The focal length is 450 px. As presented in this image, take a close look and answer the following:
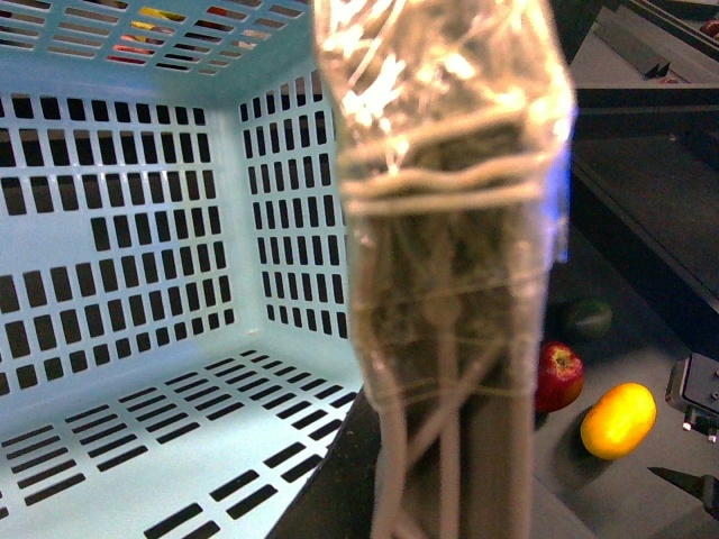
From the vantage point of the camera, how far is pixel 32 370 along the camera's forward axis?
0.288 metres

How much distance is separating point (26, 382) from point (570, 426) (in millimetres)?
604

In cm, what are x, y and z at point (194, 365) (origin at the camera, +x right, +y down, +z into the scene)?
(-12.2, 6.7, 33.2)

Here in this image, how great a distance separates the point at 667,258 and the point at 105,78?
2.909 feet

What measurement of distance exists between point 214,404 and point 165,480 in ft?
0.195

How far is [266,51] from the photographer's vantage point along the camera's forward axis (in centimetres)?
26.7

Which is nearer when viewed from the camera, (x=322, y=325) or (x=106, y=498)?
(x=106, y=498)

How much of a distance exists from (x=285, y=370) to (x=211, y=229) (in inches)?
4.73

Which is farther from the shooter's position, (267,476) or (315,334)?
(315,334)

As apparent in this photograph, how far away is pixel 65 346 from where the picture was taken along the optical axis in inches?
11.76

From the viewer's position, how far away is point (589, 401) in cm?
61.4

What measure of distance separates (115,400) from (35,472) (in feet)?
0.202

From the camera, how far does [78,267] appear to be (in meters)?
0.297

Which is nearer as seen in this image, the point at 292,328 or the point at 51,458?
the point at 51,458

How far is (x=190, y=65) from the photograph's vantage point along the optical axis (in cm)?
29.1

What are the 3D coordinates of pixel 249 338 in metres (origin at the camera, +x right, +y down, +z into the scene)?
(-0.088, 0.051, 0.361)

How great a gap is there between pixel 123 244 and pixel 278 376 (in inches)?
5.46

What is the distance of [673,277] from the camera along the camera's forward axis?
2.521 ft

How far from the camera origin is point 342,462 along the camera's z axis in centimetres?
7.6

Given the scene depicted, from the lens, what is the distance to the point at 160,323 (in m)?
0.336

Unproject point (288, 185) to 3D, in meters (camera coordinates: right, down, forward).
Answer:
(-0.049, -0.061, 0.306)
